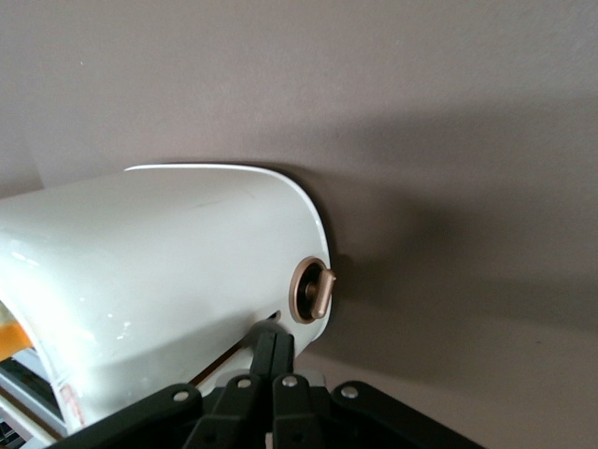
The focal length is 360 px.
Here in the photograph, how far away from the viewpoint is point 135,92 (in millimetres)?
302

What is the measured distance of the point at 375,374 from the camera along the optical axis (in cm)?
26.0

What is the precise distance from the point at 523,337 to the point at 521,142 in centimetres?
10.6

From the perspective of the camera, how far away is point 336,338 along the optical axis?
10.60 inches

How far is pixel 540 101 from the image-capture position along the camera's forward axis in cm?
16.0

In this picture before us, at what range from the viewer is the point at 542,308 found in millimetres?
186

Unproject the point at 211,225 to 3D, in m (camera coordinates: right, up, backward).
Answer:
(-0.043, 0.000, -0.169)

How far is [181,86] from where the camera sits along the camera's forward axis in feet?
0.892

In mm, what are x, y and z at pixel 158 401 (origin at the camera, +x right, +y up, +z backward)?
(-40, -49, -99)

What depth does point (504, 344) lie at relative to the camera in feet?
0.666

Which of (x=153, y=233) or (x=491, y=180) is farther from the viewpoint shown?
(x=491, y=180)

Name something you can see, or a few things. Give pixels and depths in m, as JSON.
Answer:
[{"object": "toaster button", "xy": [311, 289], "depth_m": 0.208}]

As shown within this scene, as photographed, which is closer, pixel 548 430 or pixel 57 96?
pixel 548 430

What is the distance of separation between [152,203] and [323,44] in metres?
0.129

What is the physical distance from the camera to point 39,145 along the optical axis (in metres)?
0.425

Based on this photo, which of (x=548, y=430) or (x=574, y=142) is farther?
(x=548, y=430)

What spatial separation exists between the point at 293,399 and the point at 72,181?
1.374 ft

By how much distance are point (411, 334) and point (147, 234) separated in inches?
6.81
